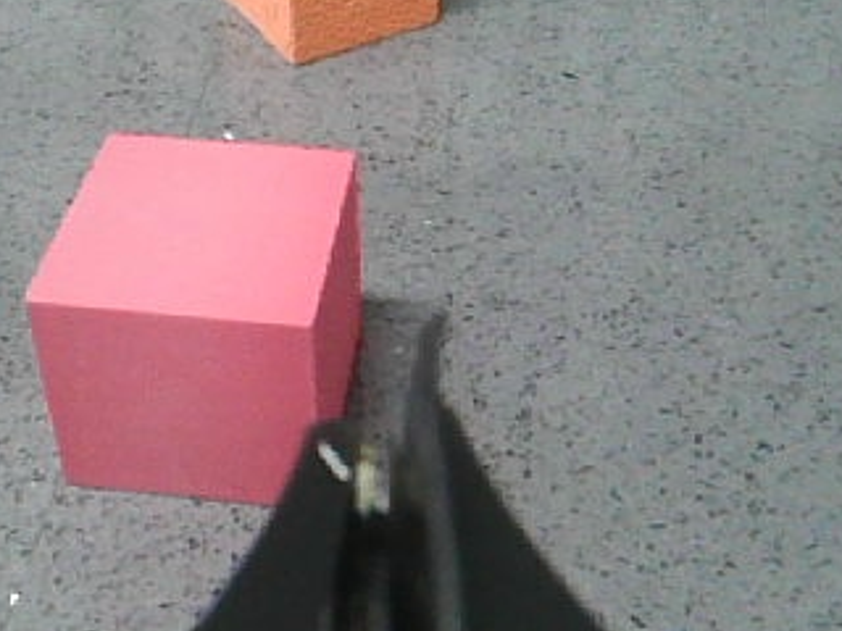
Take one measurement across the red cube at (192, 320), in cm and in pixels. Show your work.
Physical span ≈ 8.1 cm
Edges: (178, 493), (207, 144)
Apparent span = sqrt((207 - 178)^2 + (493 - 144)^2) = 350 px
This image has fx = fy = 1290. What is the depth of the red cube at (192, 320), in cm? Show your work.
Depth = focal length * physical span / apparent span = 1290 * 8.1 / 350 = 29.9 cm
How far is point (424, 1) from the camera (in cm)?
46.2
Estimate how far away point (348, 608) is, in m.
0.085
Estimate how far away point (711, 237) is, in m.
0.372
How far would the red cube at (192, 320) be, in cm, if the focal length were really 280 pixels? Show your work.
Depth = focal length * physical span / apparent span = 280 * 8.1 / 350 = 6.5 cm
